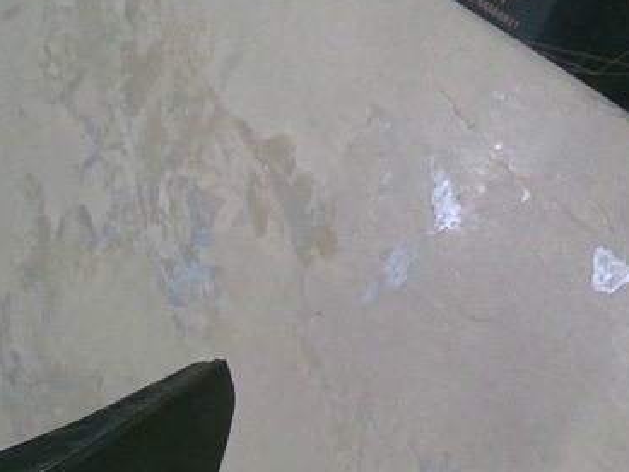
I want to know how far the point at (491, 166) is from the camera. Measure in inches. Round it.
Answer:
11
Note to self: check how much farther the point at (48, 260) is from the camera than the point at (523, 431). Measure in inches. Round it.
Answer:
7
Judging from the image, how far is the point at (523, 431) from the point at (224, 52) in inches? Round it.
Answer:
8
Checking: how far is the point at (224, 52) from my camera right now in inches? Round it.
Answer:
13
Need the farther of the point at (334, 86) and the point at (513, 50) from the camera.
Answer:
point at (334, 86)
What is the depth value of the point at (575, 19) in inches? Round it.
Answer:
9
